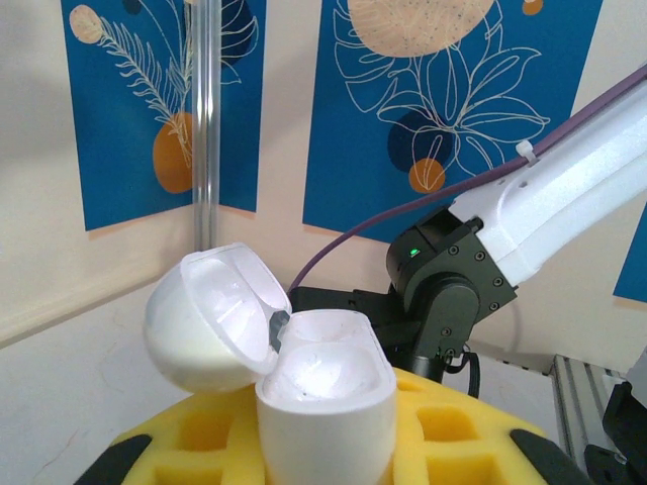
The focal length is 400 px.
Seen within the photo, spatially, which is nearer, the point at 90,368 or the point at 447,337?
the point at 447,337

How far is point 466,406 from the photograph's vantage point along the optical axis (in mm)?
69

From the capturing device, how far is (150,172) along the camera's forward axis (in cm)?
74.4

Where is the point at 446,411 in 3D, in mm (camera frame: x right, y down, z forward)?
(21, 30, 69)

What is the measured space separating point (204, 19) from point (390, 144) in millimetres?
433

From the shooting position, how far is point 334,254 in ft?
2.613

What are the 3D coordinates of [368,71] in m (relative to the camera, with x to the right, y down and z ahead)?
(0.076, -0.293, 0.681)

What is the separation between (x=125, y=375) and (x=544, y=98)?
70.7cm

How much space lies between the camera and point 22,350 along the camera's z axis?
54.4cm

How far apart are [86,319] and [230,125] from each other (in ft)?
1.485

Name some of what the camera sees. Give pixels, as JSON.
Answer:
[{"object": "white charging case", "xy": [324, 404]}]

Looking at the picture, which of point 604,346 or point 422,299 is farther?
point 604,346

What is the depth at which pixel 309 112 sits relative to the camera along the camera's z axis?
29.31 inches

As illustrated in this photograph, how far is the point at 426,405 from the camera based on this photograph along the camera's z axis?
70 mm

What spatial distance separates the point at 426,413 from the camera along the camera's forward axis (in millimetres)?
70

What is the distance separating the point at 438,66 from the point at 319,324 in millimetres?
655

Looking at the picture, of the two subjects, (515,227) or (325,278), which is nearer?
(515,227)

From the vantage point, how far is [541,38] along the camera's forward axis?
0.569 m
